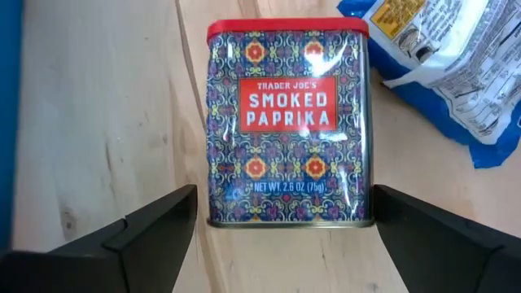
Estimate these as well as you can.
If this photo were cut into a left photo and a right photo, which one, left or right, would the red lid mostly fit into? right
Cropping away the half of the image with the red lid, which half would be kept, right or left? left
